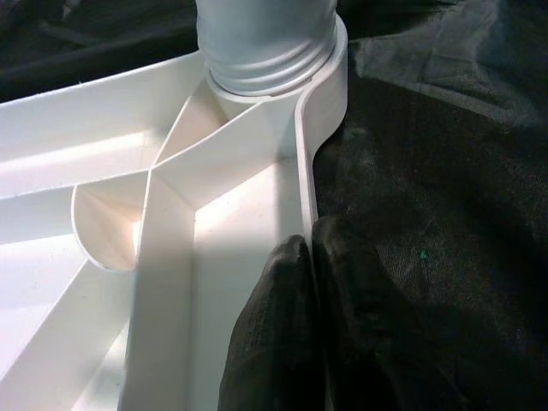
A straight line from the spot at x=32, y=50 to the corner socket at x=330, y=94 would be 30cm long.
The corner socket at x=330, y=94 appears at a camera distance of 13cm.
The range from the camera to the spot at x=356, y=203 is 15cm.
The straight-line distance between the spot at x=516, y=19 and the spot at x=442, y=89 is 6cm.
